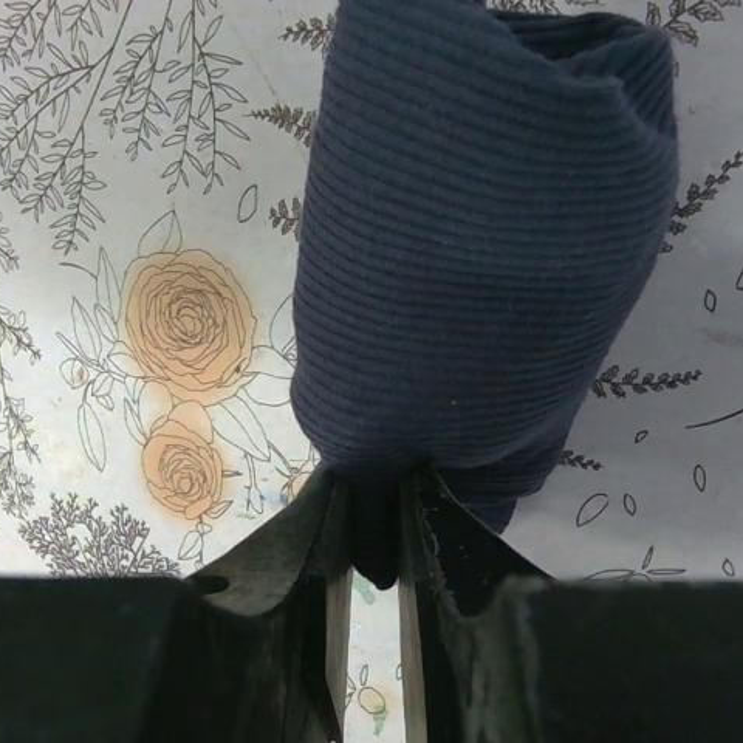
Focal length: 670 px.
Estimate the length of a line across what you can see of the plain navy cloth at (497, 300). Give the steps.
Real size ≈ 5.7 cm
Opposite edges: (296, 280), (627, 314)
Size in pixels = √((627 − 296)² + (314 − 280)²) = 333 px
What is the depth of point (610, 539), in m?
0.150
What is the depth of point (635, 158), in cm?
10.2
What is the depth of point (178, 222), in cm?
16.5
